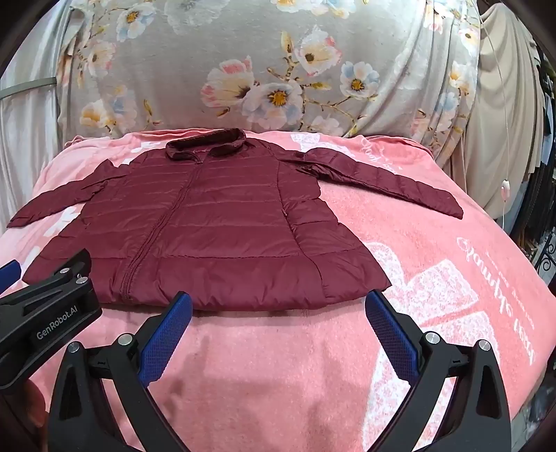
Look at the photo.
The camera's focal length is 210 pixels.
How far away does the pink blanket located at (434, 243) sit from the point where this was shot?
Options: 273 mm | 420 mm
273 mm
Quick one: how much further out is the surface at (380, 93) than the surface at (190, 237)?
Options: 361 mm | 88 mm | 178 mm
361 mm
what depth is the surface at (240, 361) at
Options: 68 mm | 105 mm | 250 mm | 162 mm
162 mm
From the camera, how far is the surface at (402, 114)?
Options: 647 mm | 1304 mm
647 mm
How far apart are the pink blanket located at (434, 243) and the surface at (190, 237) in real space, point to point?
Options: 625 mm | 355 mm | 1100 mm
355 mm
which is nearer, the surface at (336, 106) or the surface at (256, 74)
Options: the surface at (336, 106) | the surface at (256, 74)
the surface at (256, 74)
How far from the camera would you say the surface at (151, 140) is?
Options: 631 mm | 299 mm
631 mm
